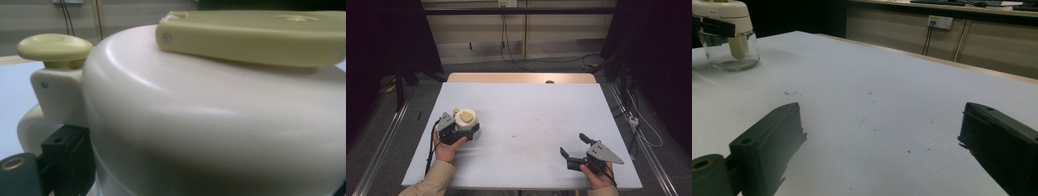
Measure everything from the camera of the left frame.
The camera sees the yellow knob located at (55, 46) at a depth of 54 millimeters.
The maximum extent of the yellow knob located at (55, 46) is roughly 20 millimeters.
